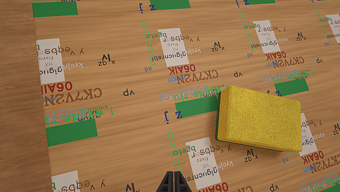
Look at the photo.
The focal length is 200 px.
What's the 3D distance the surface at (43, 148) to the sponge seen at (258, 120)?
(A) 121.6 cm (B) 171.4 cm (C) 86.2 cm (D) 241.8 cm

C

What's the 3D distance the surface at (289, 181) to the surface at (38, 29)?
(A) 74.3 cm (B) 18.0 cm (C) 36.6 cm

C

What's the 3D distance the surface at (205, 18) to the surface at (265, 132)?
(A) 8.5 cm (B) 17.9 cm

B

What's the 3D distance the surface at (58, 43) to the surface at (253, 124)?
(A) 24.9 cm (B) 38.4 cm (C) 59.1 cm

A

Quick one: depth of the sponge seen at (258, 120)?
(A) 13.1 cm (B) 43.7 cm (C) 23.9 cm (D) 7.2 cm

C

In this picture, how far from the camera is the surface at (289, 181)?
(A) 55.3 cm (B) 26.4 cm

B

